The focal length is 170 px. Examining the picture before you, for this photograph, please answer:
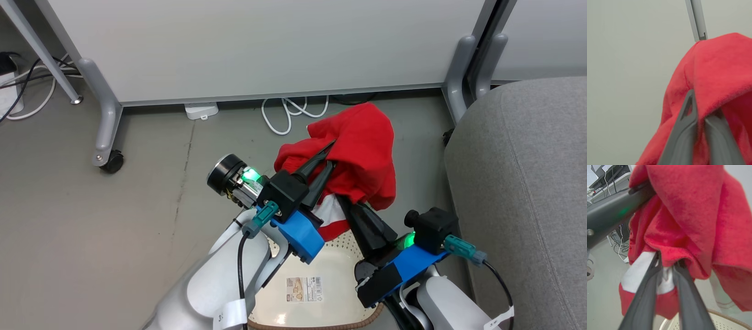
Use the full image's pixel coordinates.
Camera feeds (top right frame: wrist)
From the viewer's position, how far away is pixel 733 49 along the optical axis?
0.100 meters

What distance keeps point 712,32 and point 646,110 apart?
0.460 metres

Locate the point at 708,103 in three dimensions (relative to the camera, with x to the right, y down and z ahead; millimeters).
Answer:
(18, 10, 77)

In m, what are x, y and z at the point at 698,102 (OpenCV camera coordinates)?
(0.014, 0.010, 0.081)

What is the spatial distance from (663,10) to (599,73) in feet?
1.046

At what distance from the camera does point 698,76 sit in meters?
0.091

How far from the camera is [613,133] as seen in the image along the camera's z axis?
0.664 m

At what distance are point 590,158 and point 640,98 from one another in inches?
10.55

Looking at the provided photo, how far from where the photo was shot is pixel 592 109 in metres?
0.615

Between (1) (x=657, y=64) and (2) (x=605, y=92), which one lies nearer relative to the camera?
(2) (x=605, y=92)

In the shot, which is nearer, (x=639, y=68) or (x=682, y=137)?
(x=682, y=137)

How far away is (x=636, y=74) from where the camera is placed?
2.154 feet

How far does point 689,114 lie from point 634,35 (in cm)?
58.5

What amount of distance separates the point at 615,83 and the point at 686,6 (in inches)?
16.07

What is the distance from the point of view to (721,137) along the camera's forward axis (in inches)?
2.49

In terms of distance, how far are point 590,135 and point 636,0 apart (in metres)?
0.489

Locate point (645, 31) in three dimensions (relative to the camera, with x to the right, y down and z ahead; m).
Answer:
(-0.084, -0.187, 0.637)

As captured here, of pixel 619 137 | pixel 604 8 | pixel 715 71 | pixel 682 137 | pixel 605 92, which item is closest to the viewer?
pixel 682 137

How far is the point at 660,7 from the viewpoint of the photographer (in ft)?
2.107

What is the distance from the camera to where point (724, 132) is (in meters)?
0.065

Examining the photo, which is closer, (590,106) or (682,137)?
(682,137)

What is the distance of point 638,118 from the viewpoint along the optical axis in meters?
0.697

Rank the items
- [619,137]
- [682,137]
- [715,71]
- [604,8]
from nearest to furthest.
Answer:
1. [682,137]
2. [715,71]
3. [604,8]
4. [619,137]
